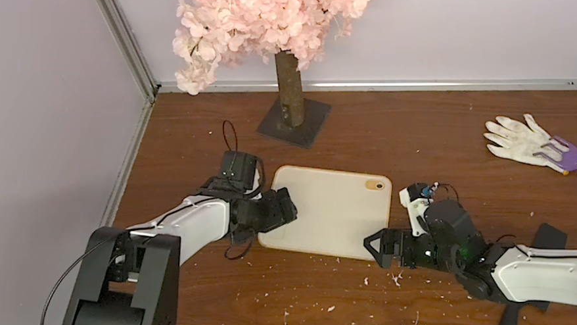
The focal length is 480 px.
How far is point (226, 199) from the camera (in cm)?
69.4
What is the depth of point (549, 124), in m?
1.150
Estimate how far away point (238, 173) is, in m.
0.776
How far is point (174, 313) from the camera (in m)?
0.514
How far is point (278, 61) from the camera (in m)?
1.004
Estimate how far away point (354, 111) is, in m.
1.194
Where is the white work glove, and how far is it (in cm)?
(509, 139), 112.2 cm
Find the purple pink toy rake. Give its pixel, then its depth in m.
(572, 160), 1.068 m
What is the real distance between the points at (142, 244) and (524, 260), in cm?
47.0
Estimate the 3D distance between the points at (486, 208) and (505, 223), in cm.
4.9
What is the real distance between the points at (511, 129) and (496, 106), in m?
0.090
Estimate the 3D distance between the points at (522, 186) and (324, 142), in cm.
46.6
